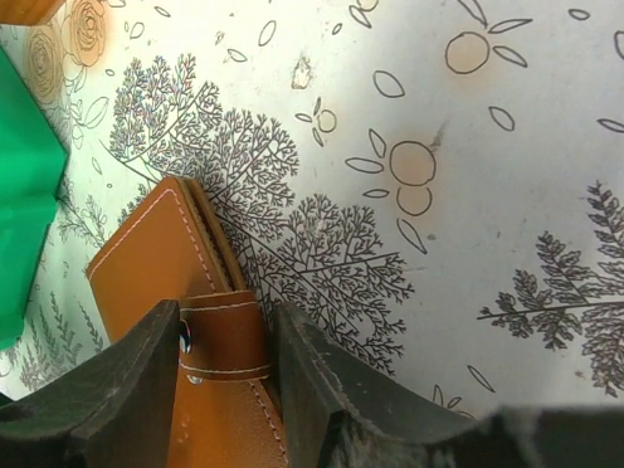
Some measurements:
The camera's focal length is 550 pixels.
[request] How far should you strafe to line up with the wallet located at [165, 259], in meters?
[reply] Left 0.019 m
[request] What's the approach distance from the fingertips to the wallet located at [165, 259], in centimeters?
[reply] 1.9 cm
